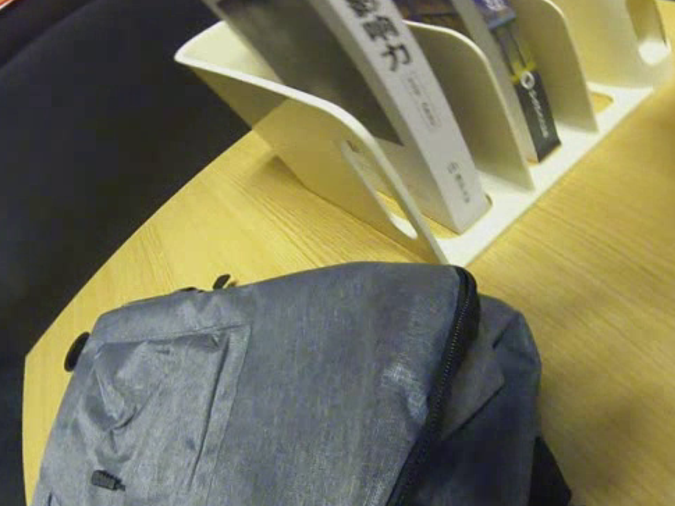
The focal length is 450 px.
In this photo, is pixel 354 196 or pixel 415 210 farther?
pixel 354 196

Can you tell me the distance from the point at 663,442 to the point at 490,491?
0.104 m

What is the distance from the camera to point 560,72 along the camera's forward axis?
265 mm

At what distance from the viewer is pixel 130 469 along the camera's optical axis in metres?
0.226

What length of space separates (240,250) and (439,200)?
0.727 ft

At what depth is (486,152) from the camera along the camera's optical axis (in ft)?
0.914

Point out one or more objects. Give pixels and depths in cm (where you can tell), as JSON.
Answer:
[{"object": "blue book", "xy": [473, 7]}, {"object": "shelf", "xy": [572, 135], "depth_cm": 30.3}, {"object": "grey book", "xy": [386, 77], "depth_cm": 20.9}]

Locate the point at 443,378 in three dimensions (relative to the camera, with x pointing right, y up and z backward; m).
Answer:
(0.037, -0.048, -0.144)

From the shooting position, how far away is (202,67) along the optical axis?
0.959 feet

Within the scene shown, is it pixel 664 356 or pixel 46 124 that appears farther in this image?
pixel 46 124

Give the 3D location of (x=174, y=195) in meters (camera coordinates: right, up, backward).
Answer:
(-0.227, 0.101, -0.598)

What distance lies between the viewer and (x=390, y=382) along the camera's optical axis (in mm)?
148

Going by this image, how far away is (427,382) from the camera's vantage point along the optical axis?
142 millimetres

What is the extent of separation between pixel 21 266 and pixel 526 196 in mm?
602

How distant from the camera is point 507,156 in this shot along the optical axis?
10.45 inches

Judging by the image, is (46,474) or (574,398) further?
(46,474)

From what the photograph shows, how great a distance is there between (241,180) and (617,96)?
0.415 meters

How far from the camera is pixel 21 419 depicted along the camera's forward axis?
1.899 feet
